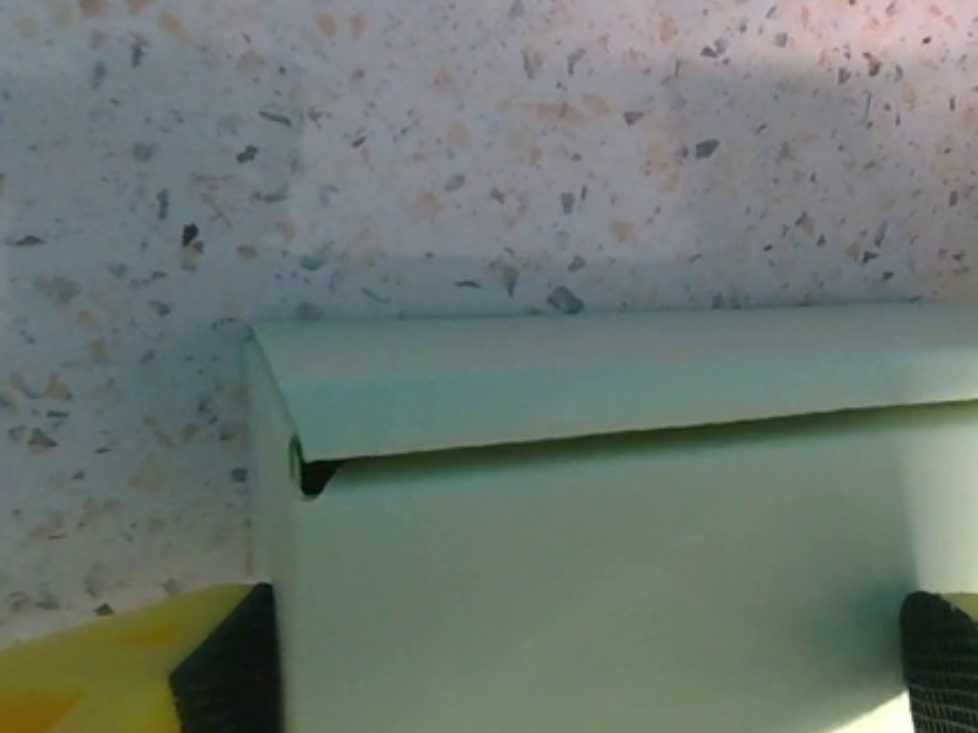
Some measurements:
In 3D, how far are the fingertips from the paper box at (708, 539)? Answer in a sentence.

The Euclidean distance from the gripper fingertips to the paper box at (708, 539) is 0.018 m.

